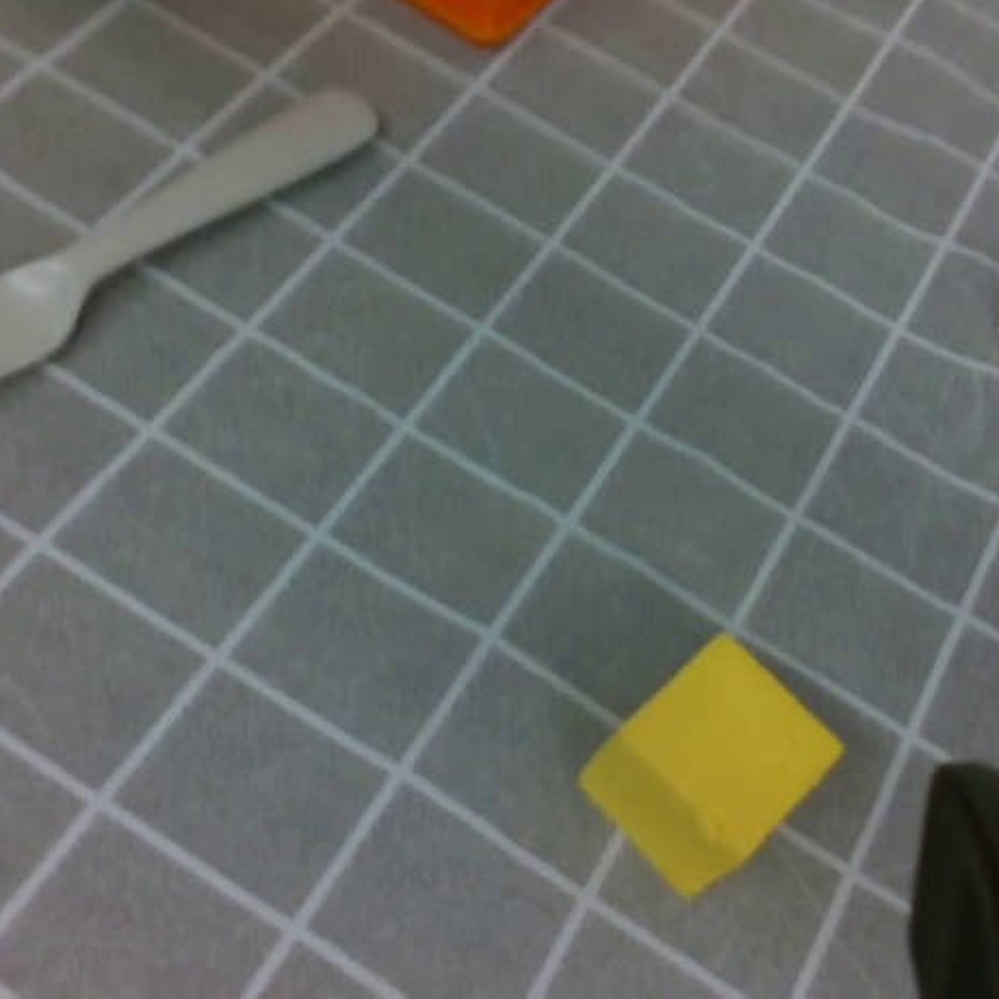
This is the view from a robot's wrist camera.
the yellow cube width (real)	44 mm
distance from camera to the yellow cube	253 mm
